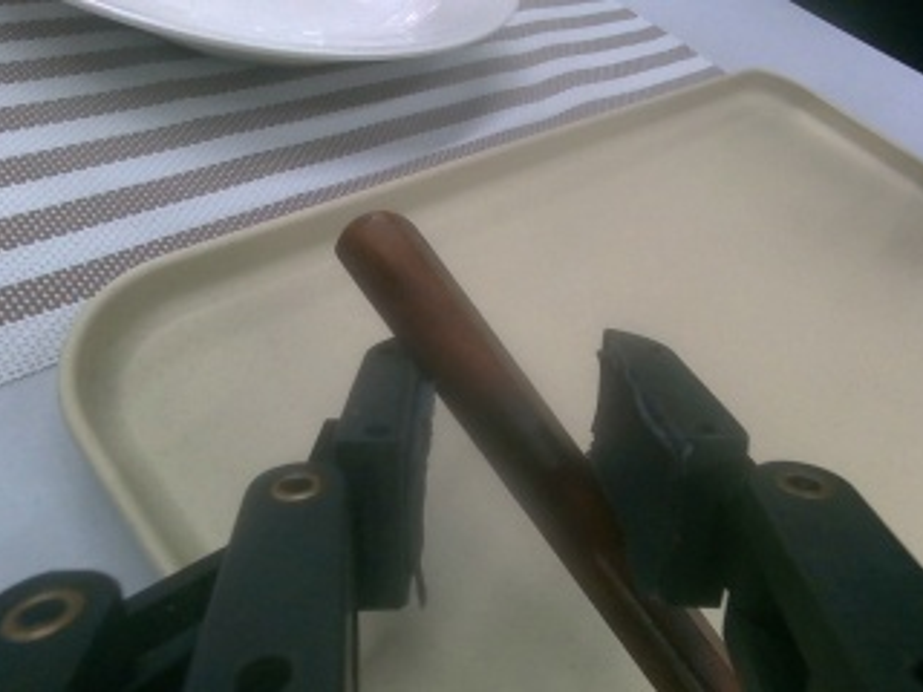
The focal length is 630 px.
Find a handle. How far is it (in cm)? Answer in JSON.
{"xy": [419, 281], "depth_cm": 8.7}
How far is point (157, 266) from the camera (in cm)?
14.3
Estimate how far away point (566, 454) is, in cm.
8.9
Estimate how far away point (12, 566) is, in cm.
11.1
